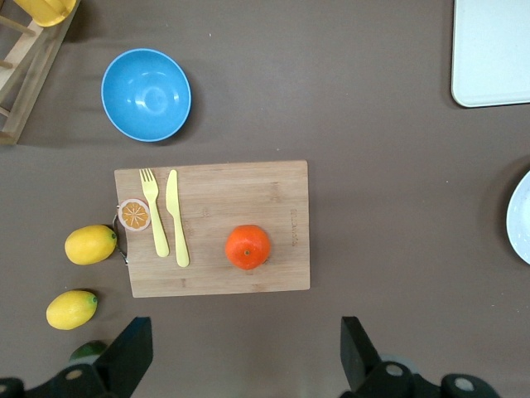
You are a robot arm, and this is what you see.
**Question:** Does the end effector need a leftward or rightward shift to align with the wooden board at (224, 196)? Tell me briefly.
**Answer:** Looks like left.

**Question:** Quick one: is the orange at (247, 248) leftward of the tool tip? Answer yes or no.
**Answer:** Yes

**Question:** How much further along its pointing direction must the tool tip go to reach the level of the orange at (247, 248)? Tell me briefly.
**Answer:** Around 34.9 cm to go.

**Question:** How much reach is still needed along the approach axis to get level with the wooden board at (224, 196)? Tell me briefly.
**Answer:** Still 39.6 cm.

**Question:** Find the gripper-frame vertical offset from the pointing axis to the wooden board at (224, 196). Tell me briefly.
**Answer:** A correction of 3.7 cm up.

